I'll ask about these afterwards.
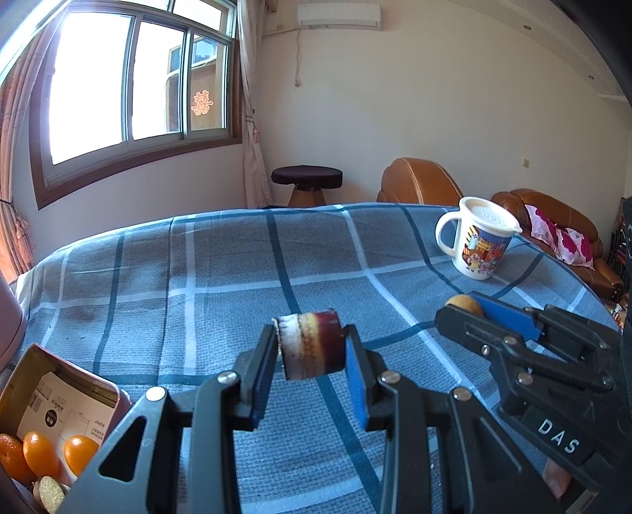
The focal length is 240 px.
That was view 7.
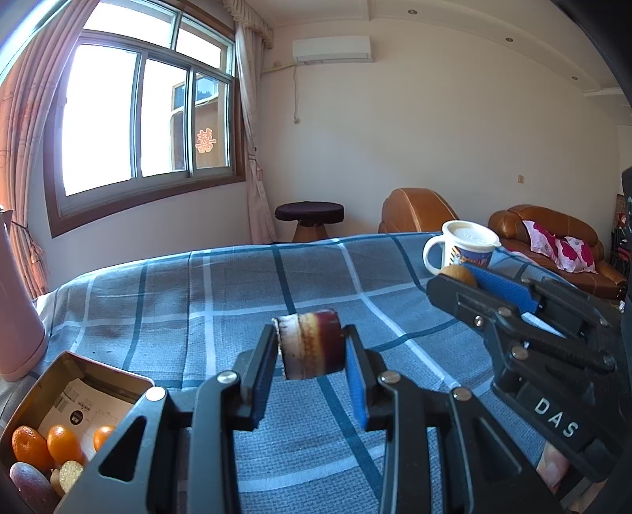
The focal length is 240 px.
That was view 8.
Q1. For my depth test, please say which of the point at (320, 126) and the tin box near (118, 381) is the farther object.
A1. I think the point at (320, 126).

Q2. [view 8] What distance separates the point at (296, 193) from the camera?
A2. Close to 8.0 feet.

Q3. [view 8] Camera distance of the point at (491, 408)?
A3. Its depth is about 0.5 feet.

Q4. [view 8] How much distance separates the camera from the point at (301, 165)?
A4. It's roughly 7.6 feet from the lens.

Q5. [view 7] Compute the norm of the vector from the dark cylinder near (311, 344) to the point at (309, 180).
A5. About 6.1 feet, straight-line.

